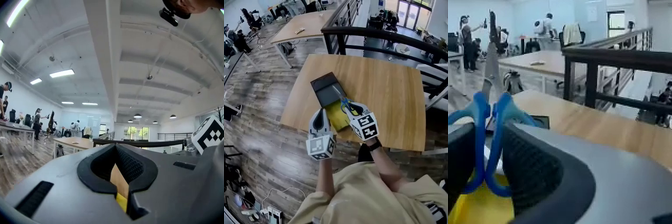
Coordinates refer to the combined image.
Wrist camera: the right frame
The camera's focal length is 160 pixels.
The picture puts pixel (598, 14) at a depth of 15.2ft.
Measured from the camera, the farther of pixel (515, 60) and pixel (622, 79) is pixel (622, 79).
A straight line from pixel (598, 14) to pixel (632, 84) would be 9.5ft long.
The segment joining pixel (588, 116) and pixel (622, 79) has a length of 6.0ft.
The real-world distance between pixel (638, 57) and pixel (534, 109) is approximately 1.7ft.
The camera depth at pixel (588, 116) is 2.5ft.
